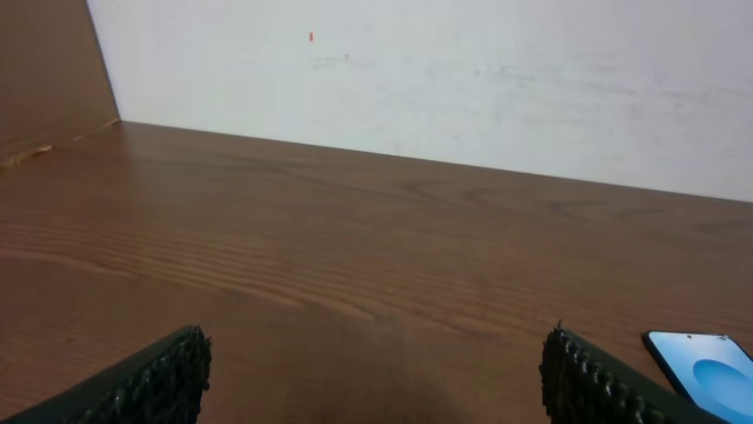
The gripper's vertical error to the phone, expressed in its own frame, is 0.164 m down.
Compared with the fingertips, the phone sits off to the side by 0.255 m to the right.
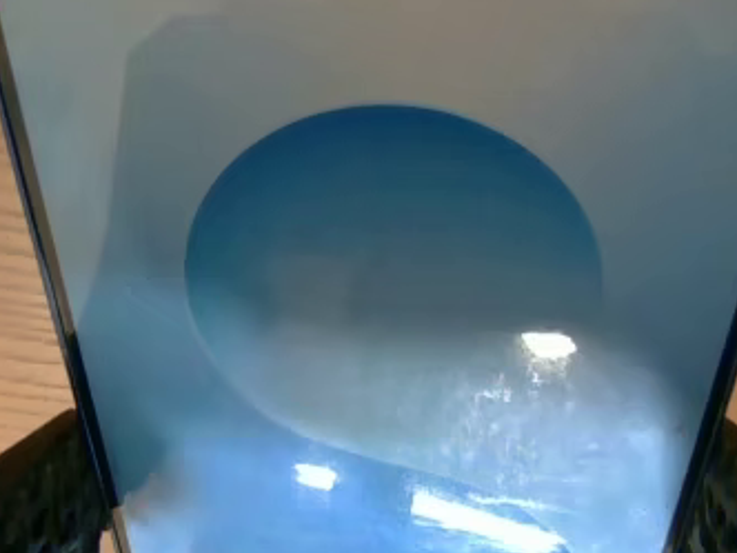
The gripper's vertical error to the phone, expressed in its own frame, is 0.056 m up.
